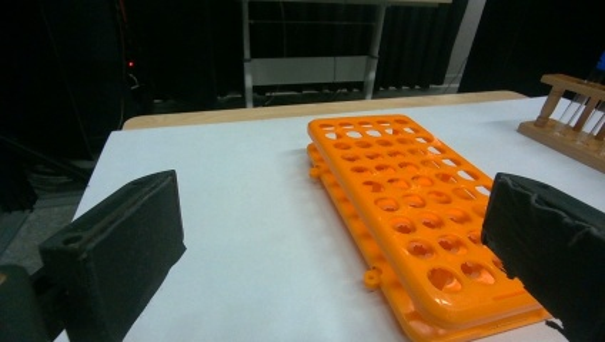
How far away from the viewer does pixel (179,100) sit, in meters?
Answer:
1.849
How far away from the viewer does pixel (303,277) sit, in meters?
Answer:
0.227
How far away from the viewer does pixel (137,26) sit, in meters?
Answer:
1.746
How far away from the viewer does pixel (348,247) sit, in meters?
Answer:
0.254
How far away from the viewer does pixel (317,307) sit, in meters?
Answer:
0.207
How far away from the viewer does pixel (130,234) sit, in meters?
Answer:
0.066
